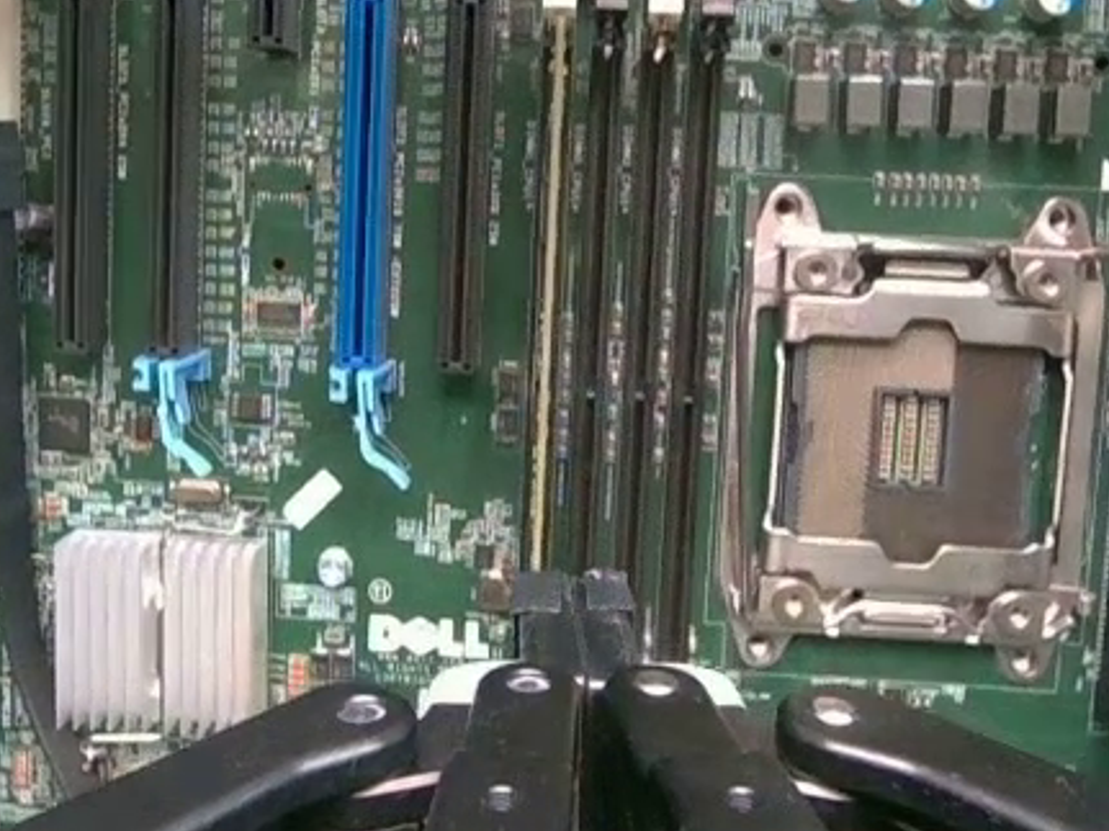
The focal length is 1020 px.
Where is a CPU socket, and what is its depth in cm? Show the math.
Location: (912, 379)
Endpoints: (901, 638), (921, 240)
Size in the image = √((921 − 901)² + (638 − 240)²) = 399 px
Physical size ≈ 8.4 cm
Depth = focal length × physical size ÷ size in the image = 1020 × 8.4 ÷ 399 = 21.5 cm
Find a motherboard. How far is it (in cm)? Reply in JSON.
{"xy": [593, 147], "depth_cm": 21.0}
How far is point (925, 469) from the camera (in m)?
0.21
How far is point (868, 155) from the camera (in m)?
0.21
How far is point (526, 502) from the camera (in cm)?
21.7
